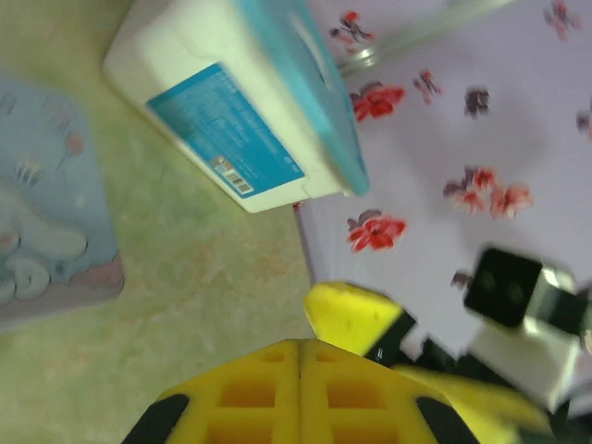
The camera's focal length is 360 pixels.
Taking 160 cm as the threshold, is the spot at pixel (330, 204) beyond it from the camera? Answer yes or no.
No
Please tell me the depth of the spot at pixel (67, 203) as seen from the camera. (Unit: centimeters) Digits only.
20.1
Which of the spot at pixel (135, 421) or the spot at pixel (341, 210) is the shorter distance from the camera?
spot at pixel (135, 421)
What is the distance between the camera and the spot at pixel (52, 182)? (Unit: centimeters) Digits only.
19.6
